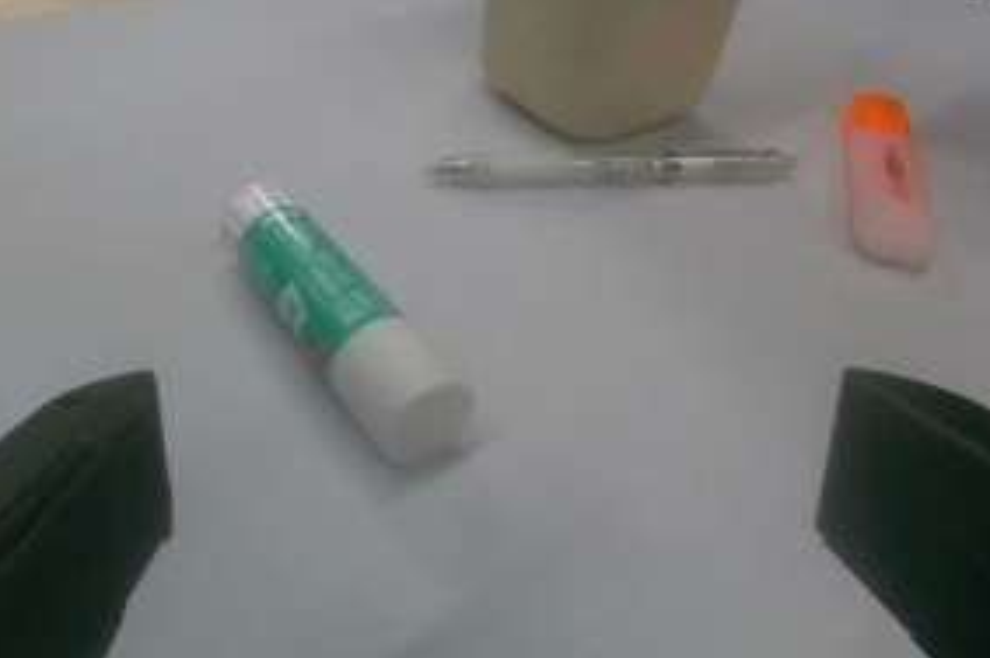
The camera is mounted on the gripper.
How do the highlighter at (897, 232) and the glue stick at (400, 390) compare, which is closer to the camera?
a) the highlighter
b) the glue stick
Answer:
b
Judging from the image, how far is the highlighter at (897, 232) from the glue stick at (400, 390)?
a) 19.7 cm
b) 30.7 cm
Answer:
a
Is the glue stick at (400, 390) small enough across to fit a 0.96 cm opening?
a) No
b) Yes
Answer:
a
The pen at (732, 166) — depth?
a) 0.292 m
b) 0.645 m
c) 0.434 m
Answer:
a
